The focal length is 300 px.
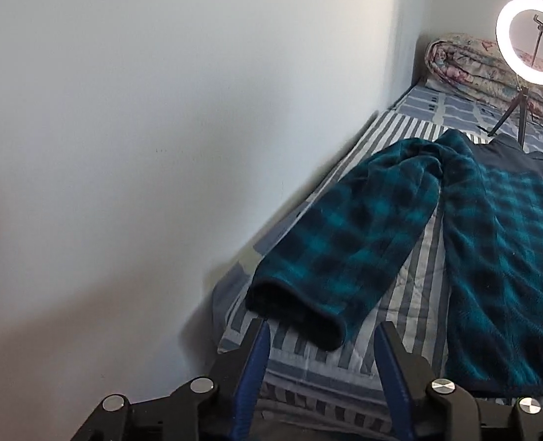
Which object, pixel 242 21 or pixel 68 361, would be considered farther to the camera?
pixel 242 21

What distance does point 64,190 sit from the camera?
159 mm

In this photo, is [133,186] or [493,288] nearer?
[133,186]

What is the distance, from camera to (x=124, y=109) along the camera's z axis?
18.0 cm

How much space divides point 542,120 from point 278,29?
56.40 inches

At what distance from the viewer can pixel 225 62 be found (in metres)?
0.25

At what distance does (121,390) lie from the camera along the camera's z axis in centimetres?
23.2

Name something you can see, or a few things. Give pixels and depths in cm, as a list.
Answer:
- sleeve cuff (298, 315): 28.3 cm
- striped bed (318, 374): 23.5 cm
- teal-and-black plaid fleece jacket (540, 255): 31.3 cm

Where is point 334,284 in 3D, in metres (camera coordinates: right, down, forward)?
(0.066, 0.067, 0.312)

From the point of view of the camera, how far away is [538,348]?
0.20 metres

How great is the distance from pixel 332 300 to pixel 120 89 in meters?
0.26

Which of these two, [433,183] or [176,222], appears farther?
[433,183]

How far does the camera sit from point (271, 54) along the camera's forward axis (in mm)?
298

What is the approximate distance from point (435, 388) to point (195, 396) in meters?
0.07

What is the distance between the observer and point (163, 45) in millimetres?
184

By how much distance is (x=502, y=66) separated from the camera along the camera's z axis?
3.084ft

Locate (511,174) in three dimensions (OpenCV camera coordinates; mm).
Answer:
(508, -118, 506)

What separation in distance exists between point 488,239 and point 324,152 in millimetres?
309
